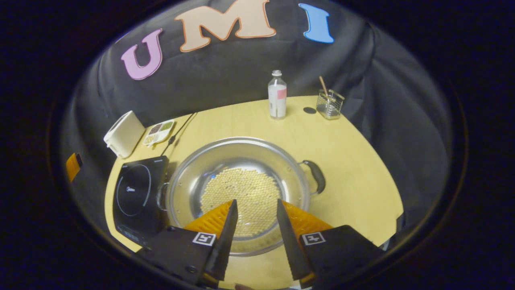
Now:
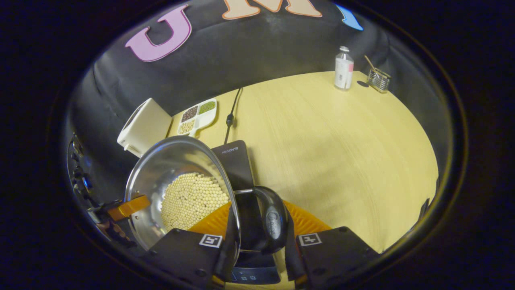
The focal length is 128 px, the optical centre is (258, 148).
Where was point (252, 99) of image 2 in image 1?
[196, 124]
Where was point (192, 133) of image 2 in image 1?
[150, 145]
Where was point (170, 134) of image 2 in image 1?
[140, 142]
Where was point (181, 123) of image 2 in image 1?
[148, 135]
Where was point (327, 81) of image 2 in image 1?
[266, 109]
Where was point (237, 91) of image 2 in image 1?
[190, 115]
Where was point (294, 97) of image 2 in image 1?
[225, 125]
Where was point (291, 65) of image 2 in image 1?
[238, 93]
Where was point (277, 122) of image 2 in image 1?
[200, 145]
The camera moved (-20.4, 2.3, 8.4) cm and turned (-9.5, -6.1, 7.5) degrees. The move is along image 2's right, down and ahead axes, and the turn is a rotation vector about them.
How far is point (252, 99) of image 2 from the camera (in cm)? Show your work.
Same point in image 1: (196, 124)
Lens distortion: too large to triangulate
Estimated depth ≈ 40.6 cm
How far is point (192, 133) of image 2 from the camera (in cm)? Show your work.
Same point in image 1: (150, 145)
Lens distortion: too large to triangulate
Estimated depth ≈ 35.5 cm
